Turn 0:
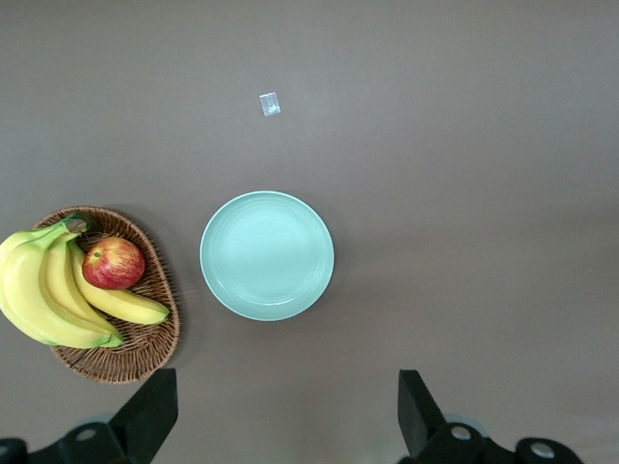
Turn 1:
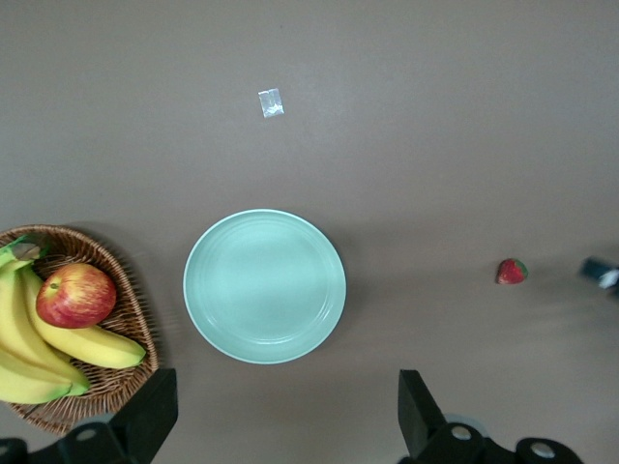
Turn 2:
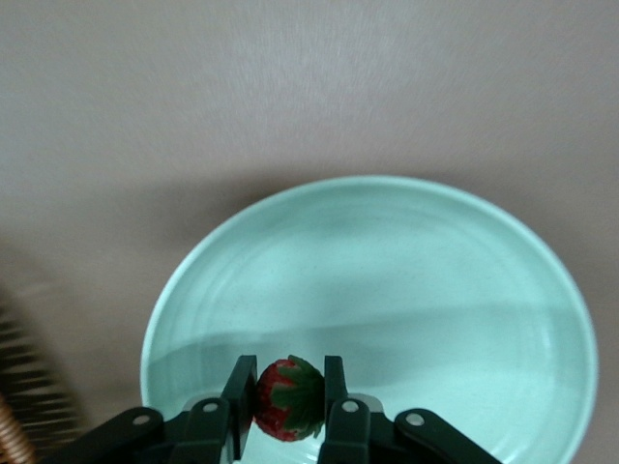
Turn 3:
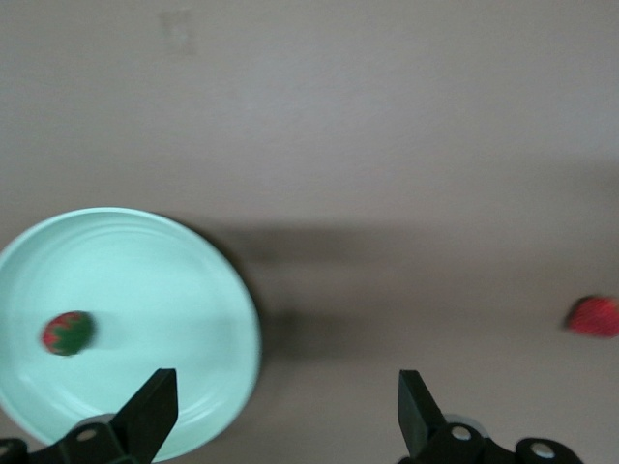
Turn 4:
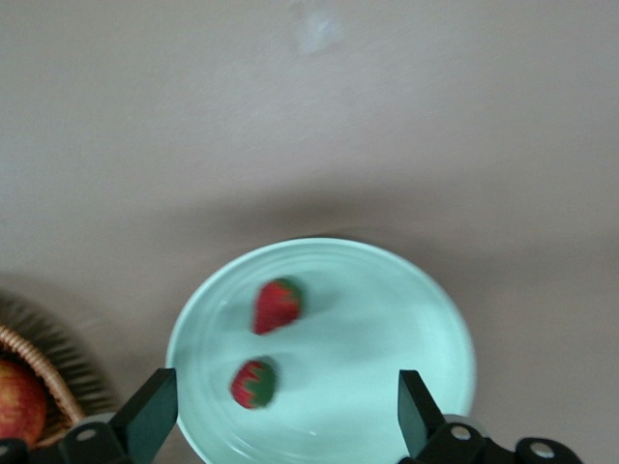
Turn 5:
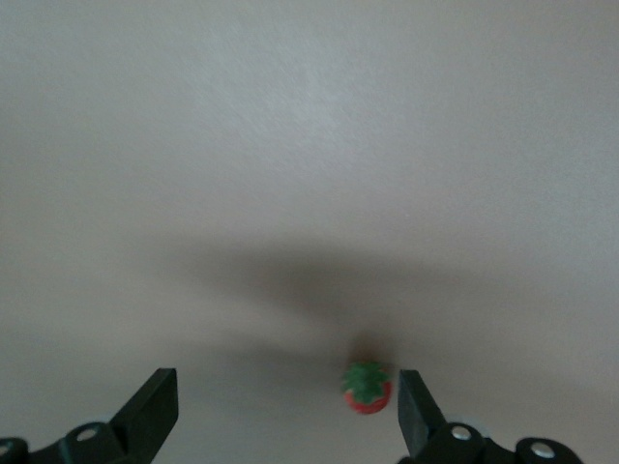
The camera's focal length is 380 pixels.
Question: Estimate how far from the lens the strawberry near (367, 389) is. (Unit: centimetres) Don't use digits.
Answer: twenty-four centimetres

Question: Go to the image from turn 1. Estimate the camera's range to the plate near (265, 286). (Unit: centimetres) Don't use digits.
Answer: forty-eight centimetres

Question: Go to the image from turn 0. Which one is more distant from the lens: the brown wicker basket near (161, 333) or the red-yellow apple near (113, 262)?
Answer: the brown wicker basket

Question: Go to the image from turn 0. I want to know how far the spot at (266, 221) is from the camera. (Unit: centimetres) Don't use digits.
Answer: fifty-seven centimetres

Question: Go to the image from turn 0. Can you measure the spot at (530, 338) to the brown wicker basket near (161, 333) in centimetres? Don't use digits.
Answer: sixty centimetres

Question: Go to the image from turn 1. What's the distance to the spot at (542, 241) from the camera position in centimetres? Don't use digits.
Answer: forty-eight centimetres

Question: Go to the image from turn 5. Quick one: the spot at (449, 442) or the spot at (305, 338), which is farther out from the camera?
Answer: the spot at (305, 338)

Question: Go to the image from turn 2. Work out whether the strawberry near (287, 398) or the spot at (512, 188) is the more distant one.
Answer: the spot at (512, 188)

